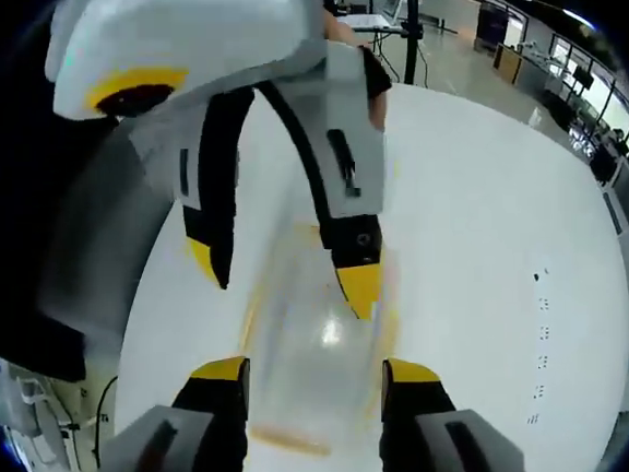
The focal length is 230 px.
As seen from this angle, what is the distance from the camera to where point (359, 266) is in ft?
0.34

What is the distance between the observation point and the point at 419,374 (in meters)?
0.08

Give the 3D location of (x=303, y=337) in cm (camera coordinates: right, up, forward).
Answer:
(-1.2, -10.4, 22.2)

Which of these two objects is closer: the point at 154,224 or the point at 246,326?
the point at 246,326

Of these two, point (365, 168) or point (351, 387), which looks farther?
point (351, 387)

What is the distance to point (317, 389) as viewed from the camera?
193 mm

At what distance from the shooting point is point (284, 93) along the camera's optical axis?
7.0 centimetres

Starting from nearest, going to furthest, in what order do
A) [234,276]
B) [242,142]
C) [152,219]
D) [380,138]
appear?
[380,138]
[234,276]
[152,219]
[242,142]

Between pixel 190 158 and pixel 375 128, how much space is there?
8.8 centimetres

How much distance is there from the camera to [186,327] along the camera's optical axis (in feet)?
0.77

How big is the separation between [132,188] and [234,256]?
0.21 m

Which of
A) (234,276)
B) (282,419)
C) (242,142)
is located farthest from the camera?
(242,142)

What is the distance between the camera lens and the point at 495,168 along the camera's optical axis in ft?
1.04

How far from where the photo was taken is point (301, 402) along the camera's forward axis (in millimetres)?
187

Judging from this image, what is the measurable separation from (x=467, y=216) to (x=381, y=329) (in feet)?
0.66

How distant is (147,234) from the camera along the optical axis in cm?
30.2

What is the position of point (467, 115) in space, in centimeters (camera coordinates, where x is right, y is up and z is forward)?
(36.5, 29.7, 40.5)

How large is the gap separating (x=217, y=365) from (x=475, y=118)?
63.5 cm

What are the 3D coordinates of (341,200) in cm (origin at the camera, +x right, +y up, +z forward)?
(1.0, 1.4, 8.7)

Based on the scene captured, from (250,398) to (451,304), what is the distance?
0.24m

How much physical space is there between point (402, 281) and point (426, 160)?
21.3cm

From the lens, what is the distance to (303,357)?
0.21 meters

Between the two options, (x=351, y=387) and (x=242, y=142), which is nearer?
(x=351, y=387)
